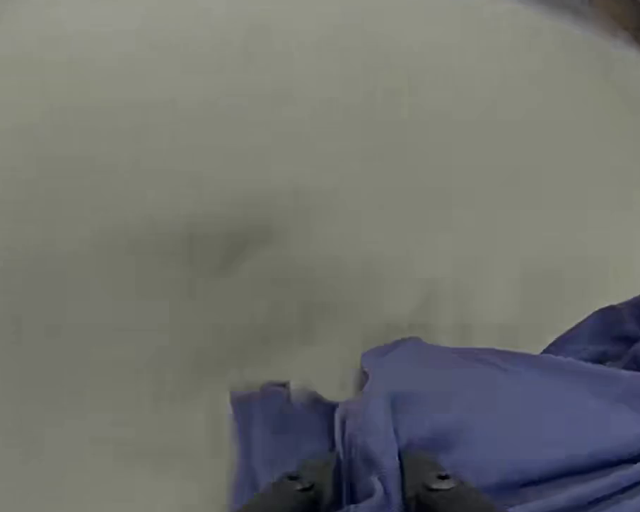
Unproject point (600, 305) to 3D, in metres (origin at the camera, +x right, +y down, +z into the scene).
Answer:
(0.231, 0.039, 0.277)

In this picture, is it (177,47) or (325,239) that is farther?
(177,47)

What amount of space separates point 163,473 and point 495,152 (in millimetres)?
374

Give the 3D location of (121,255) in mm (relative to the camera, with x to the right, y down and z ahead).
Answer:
(-137, -2, 258)

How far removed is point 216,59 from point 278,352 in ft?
1.03

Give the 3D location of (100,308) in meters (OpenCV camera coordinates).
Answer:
(-0.143, 0.032, 0.237)

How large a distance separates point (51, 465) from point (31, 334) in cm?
8.6

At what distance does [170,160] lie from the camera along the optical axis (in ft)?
1.00

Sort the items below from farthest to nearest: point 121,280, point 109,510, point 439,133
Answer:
point 439,133 > point 121,280 > point 109,510

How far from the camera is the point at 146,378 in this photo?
217 millimetres

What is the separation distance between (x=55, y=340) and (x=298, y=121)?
25.7cm

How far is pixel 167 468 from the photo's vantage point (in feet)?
0.63

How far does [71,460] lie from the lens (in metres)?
0.19

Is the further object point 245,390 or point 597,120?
point 597,120

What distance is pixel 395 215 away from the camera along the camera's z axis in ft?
0.98

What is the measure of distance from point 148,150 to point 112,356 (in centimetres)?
17.1

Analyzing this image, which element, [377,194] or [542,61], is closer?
[377,194]

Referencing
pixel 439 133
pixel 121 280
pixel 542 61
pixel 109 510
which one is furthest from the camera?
pixel 542 61

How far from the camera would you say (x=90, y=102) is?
0.34 metres

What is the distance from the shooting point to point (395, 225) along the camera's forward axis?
293 millimetres

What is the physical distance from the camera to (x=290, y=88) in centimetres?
36.6

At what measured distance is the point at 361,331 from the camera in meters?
0.25

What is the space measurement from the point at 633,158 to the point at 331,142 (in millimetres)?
392
